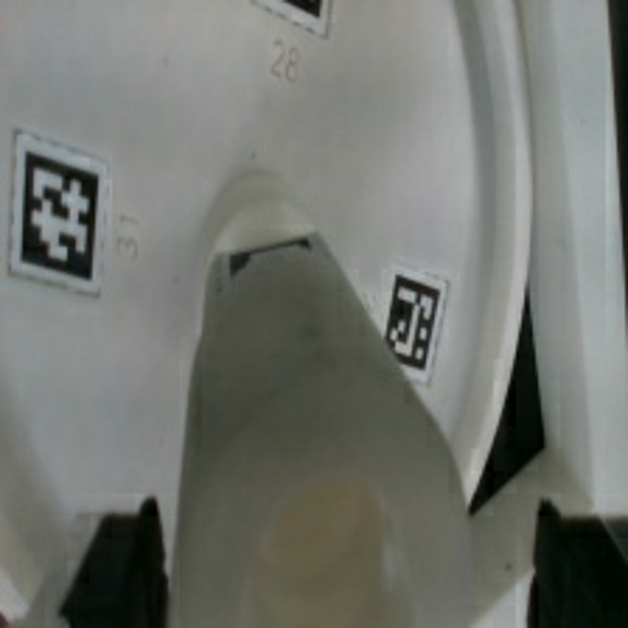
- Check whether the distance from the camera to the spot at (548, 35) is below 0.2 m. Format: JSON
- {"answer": true}
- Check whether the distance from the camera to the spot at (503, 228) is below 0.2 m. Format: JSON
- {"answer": true}
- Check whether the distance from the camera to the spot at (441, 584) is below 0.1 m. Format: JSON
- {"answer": true}
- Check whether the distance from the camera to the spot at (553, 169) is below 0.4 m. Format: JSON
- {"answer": true}
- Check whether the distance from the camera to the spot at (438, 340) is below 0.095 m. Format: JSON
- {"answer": false}
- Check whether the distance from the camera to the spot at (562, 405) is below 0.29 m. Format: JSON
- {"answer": true}
